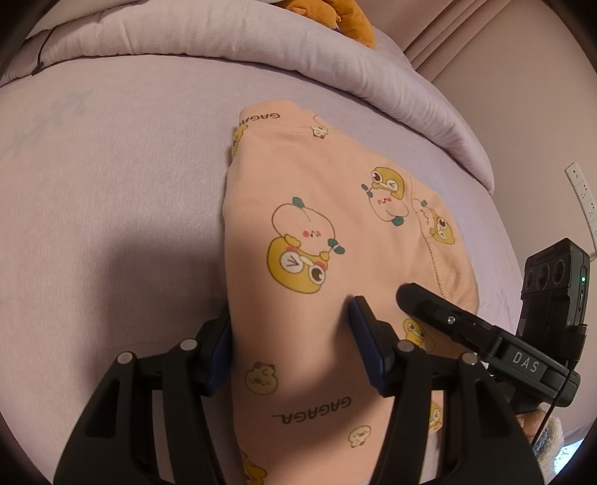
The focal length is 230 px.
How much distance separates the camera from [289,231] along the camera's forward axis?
0.344 feet

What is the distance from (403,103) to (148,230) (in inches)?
14.18

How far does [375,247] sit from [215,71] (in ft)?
0.751

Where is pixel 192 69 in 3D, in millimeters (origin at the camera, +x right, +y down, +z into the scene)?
(-110, -178, 163)

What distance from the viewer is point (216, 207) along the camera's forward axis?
0.120 meters

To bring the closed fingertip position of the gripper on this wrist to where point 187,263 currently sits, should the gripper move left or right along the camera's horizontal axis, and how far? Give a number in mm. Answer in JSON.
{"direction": "left", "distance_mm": 54}

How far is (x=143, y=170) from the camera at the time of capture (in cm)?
10.5

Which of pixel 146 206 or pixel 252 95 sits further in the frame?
pixel 252 95

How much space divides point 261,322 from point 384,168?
0.139m

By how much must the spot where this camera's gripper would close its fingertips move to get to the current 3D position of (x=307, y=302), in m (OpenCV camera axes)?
(0.003, -0.010, -0.035)

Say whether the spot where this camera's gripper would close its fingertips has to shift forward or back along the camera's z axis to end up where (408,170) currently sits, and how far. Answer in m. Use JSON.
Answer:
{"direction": "forward", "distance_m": 0.124}

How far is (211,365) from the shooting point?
0.216 feet

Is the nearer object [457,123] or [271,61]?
[271,61]

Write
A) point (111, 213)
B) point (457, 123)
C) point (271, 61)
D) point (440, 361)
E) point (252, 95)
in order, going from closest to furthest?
point (440, 361) < point (111, 213) < point (252, 95) < point (271, 61) < point (457, 123)

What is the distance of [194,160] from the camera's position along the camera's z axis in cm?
12.5

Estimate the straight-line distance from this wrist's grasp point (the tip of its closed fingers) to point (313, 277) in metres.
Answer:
0.035

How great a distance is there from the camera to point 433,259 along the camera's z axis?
0.146 metres

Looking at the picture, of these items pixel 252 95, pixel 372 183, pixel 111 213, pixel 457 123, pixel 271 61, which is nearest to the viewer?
pixel 111 213

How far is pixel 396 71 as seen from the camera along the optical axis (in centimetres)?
24.9

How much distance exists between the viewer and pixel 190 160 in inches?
4.87

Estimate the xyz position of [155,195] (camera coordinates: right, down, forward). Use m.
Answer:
(-0.079, -0.027, 0.104)

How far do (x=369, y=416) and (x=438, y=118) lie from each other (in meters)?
0.439

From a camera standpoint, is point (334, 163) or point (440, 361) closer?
point (440, 361)

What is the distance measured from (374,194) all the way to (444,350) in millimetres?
113

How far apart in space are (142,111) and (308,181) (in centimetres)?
14.0

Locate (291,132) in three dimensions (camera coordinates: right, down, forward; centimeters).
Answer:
(-0.5, -6.6, 12.4)

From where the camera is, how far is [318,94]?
0.767 feet
